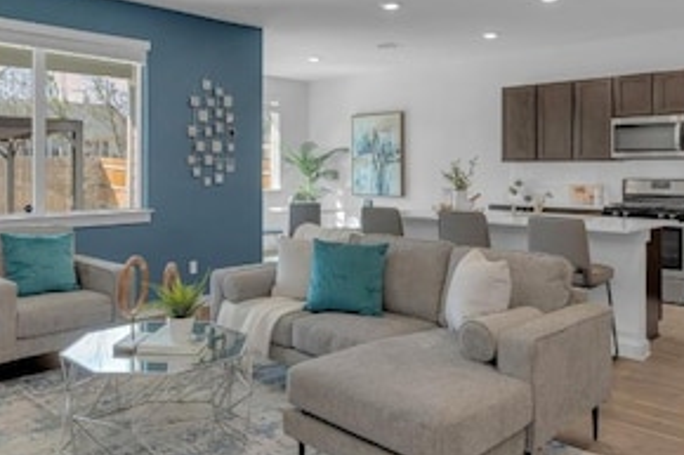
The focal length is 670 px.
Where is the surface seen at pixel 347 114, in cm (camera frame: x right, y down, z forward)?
(6, -166, 958)

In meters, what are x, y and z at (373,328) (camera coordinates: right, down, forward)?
(0.15, 0.49, 3.39)

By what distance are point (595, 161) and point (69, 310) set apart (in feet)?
18.0

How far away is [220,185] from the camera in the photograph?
19.8 feet

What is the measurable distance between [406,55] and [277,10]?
267cm

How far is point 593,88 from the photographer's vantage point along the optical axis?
7033mm

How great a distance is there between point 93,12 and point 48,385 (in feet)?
9.26

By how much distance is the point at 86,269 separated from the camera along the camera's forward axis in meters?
4.31

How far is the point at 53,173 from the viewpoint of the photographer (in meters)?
4.93

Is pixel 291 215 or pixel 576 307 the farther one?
pixel 291 215

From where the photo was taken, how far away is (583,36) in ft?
22.6

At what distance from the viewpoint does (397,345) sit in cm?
302

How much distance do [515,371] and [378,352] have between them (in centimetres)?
56

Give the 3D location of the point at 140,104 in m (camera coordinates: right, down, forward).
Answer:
(-1.68, -1.03, 5.40)

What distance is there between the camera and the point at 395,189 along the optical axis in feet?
29.8

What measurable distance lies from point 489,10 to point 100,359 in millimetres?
4365

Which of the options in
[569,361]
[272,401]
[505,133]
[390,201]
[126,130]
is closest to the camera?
[569,361]

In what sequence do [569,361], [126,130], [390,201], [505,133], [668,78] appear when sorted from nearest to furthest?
[569,361]
[126,130]
[668,78]
[505,133]
[390,201]

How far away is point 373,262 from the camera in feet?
12.2

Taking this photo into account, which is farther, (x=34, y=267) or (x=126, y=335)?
(x=34, y=267)

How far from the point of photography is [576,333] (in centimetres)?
290

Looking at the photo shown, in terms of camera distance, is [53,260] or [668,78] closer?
[53,260]

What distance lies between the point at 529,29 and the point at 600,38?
41.0 inches
